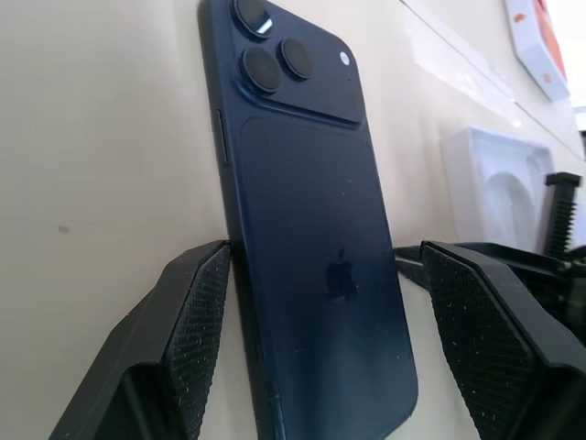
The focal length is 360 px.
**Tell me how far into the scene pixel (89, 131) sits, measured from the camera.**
It's 3.5 in away.

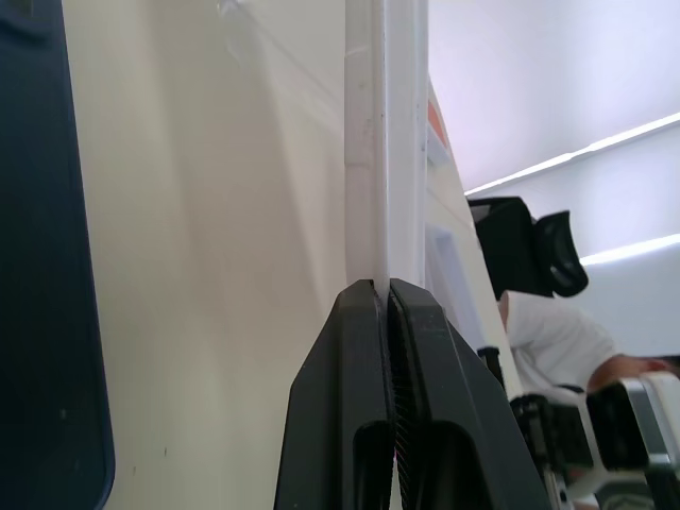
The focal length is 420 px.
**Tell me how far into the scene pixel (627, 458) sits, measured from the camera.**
It's 8.4 in away.

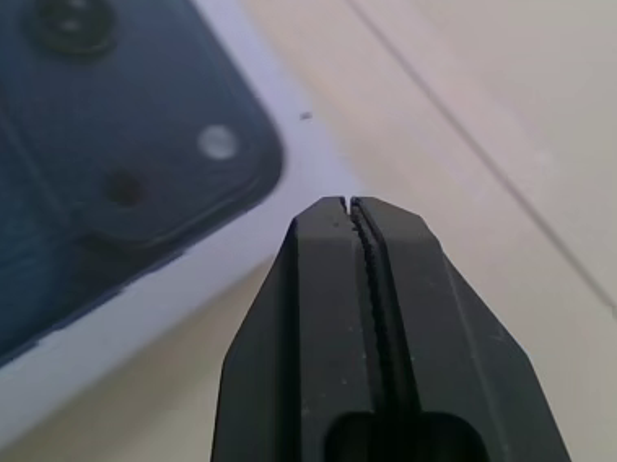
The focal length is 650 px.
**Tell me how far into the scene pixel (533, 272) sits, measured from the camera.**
It's 7.7 in away.

